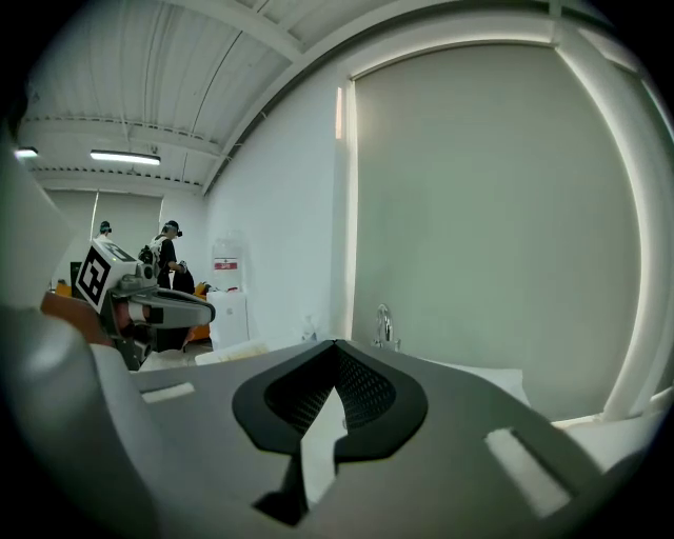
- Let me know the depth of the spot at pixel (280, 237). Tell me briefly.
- In this image, the depth of the spot at pixel (280, 237) is roughly 934 millimetres.
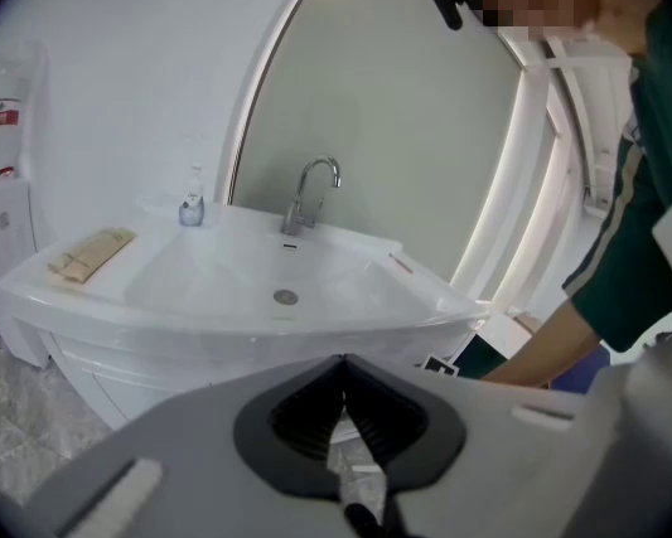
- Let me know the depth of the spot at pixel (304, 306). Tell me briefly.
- In this image, the depth of the spot at pixel (304, 306) is roughly 517 millimetres.
